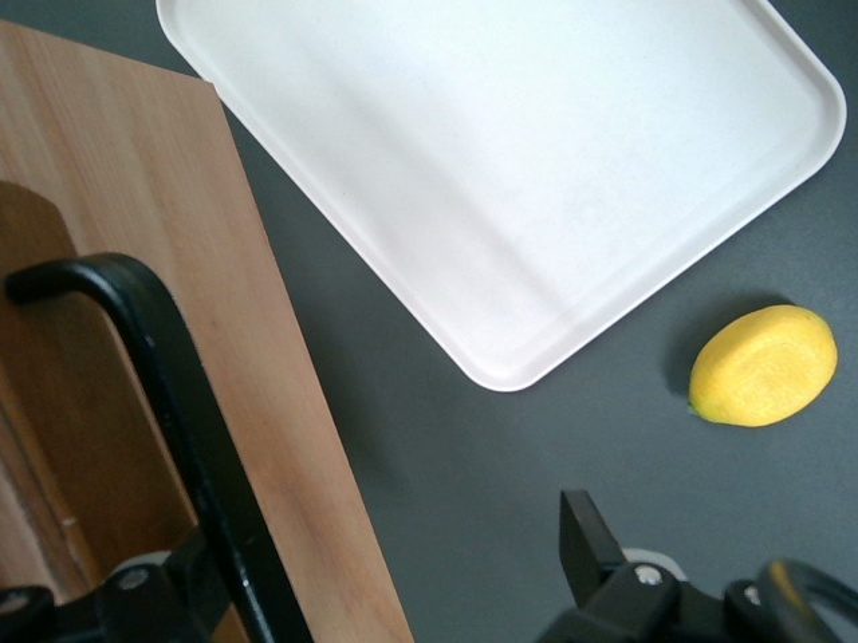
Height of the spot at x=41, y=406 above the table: 26 centimeters
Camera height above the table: 35 centimeters
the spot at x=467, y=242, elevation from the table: 0 centimeters
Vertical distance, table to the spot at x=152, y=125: 19 centimeters
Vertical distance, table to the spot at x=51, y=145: 23 centimeters
